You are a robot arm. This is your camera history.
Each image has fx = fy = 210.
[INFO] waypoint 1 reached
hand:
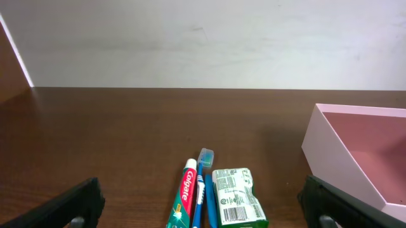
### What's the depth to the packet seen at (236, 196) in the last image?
about 25.3 cm

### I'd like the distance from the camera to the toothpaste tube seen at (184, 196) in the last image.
about 26.8 cm

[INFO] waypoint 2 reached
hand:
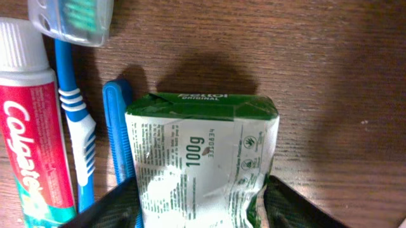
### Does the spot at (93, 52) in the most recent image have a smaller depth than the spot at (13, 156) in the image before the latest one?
yes

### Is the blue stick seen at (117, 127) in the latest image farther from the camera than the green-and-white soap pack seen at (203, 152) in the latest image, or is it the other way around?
the blue stick

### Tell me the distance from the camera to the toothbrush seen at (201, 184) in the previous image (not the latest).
about 29.6 cm

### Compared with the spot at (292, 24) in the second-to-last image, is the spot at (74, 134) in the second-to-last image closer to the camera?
yes

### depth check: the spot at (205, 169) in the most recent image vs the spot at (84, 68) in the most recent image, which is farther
the spot at (84, 68) in the most recent image

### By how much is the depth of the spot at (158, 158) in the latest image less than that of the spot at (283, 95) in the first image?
50.9 cm

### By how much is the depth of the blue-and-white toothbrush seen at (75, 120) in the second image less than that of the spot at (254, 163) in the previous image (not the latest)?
25.4 cm

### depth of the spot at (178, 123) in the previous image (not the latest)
about 45.6 cm

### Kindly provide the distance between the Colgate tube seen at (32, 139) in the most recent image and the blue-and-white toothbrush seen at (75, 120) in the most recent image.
about 1.9 cm

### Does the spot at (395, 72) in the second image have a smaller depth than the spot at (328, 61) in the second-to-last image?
yes

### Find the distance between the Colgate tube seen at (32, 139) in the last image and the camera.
about 9.0 cm

